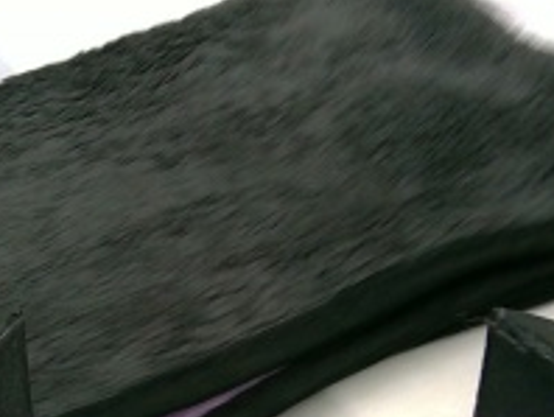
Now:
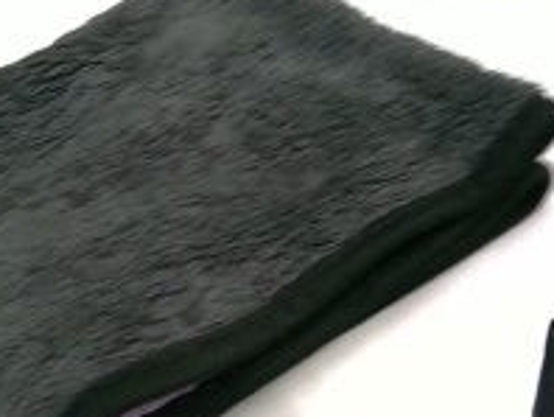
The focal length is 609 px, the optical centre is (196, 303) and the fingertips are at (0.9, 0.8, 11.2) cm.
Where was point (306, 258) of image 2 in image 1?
[380, 260]
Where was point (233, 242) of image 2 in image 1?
[306, 236]
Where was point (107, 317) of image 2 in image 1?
[166, 317]
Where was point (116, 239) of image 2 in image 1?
[190, 214]
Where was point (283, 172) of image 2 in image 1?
[376, 173]
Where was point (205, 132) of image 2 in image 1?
[304, 119]
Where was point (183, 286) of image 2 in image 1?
[242, 285]
